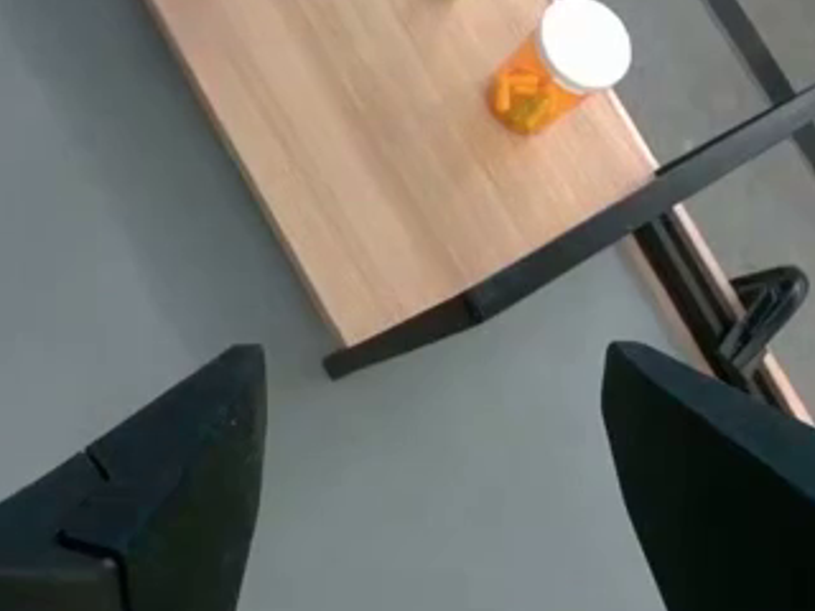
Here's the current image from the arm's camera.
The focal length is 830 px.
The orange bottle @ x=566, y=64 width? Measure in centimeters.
Just about 3.9 centimeters.
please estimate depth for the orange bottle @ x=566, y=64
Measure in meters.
The orange bottle @ x=566, y=64 sits about 0.364 meters away.
